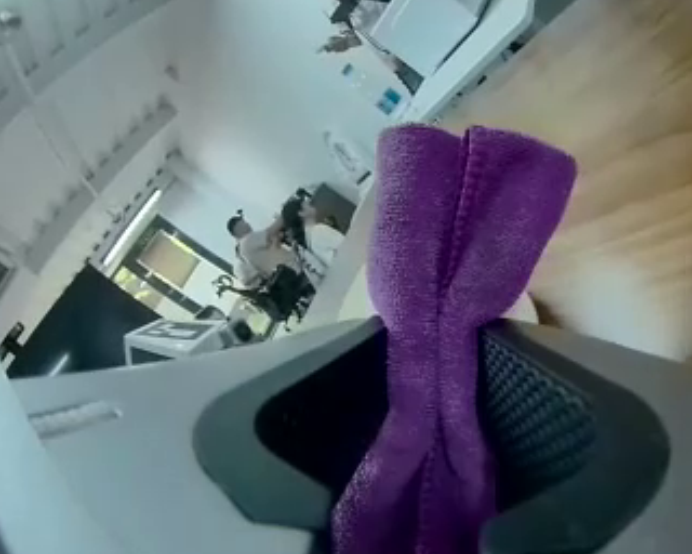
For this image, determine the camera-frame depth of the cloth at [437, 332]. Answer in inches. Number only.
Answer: 4.0
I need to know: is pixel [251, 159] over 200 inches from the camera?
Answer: no
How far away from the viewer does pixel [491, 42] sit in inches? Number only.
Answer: 19.3
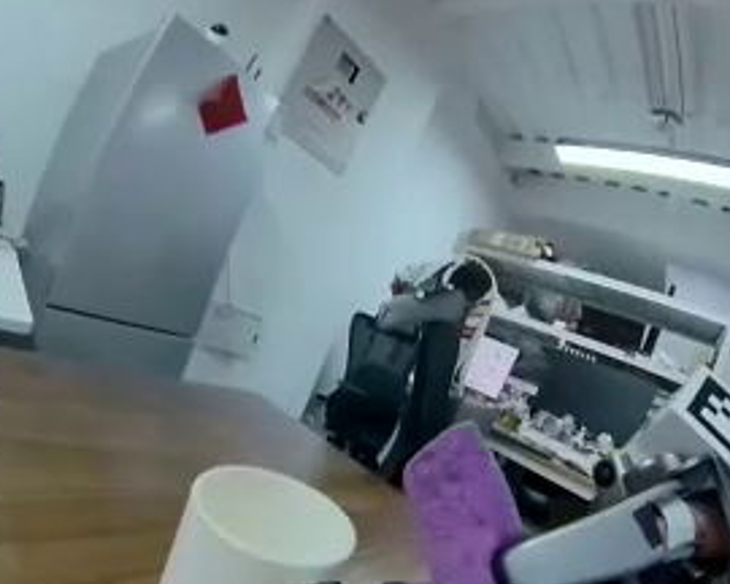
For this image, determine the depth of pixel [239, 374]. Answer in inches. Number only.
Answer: 76.9
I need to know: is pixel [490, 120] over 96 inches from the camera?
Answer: yes
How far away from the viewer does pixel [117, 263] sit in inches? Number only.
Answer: 42.6
